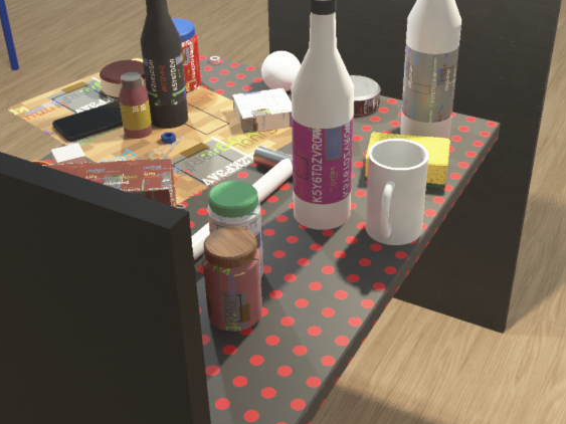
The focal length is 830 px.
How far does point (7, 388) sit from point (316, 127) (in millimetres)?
464

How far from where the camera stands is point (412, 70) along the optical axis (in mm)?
1189

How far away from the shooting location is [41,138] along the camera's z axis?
2654 mm

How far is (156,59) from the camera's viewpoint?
123.5 centimetres

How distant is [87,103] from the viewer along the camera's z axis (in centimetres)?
137.5

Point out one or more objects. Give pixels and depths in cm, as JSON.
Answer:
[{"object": "jar", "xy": [232, 278], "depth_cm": 87.7}, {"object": "ball", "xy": [279, 70], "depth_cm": 135.3}, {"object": "bottle", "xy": [162, 59], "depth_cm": 123.5}, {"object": "mug", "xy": [396, 191], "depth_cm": 100.0}]

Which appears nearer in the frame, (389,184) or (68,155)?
(389,184)

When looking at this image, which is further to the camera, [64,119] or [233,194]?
[64,119]

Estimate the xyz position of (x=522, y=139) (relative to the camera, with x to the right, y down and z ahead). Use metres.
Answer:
(0.466, -0.142, 1.601)

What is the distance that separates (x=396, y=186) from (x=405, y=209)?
3.7cm

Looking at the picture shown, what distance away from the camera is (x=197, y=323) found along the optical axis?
0.557 metres

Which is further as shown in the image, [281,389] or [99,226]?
[281,389]

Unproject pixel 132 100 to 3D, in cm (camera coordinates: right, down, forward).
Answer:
(-22.4, -16.5, 124.1)

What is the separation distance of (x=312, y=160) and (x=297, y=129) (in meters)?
0.043

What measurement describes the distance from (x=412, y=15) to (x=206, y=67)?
1.490 ft

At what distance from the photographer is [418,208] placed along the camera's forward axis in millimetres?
1028

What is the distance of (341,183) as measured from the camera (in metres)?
1.045

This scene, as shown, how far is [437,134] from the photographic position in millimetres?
1235
